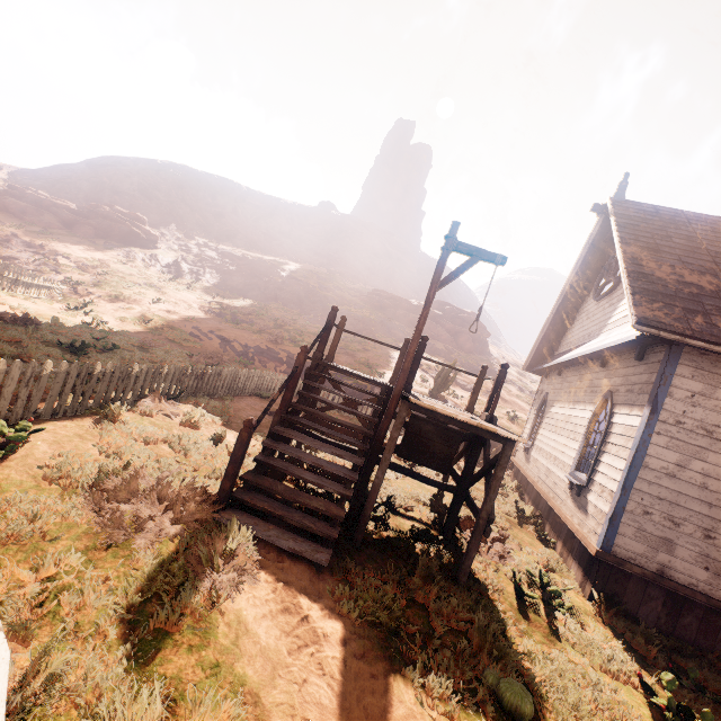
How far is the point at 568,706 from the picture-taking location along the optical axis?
3650 mm

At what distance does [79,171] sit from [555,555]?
69860mm

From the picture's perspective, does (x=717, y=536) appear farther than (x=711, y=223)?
No

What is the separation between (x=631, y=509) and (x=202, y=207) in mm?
68777

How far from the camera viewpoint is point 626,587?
6406mm

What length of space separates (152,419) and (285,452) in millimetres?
4076

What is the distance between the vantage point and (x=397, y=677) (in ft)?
11.1

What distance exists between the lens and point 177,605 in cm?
320

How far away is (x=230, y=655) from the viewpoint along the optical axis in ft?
9.82

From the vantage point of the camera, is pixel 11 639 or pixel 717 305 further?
pixel 717 305

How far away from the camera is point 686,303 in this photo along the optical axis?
674cm

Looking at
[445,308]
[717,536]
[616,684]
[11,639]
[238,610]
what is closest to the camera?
[11,639]

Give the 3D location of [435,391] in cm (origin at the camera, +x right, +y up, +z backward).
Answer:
(423, -175, -2034)

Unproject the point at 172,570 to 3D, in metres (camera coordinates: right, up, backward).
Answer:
(-1.78, -1.99, -3.42)

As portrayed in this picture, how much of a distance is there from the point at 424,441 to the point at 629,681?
3.98 metres

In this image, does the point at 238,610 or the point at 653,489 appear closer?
the point at 238,610

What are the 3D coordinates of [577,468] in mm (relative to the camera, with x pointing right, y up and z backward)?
(5306, -2632, -8820)

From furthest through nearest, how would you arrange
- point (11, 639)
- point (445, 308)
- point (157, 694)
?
point (445, 308) > point (11, 639) > point (157, 694)

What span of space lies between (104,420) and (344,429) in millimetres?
4848

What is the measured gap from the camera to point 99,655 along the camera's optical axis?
103 inches

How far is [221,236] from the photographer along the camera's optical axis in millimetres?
57375

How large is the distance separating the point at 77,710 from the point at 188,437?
5.19 m

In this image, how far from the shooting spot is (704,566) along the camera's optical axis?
6.06 meters
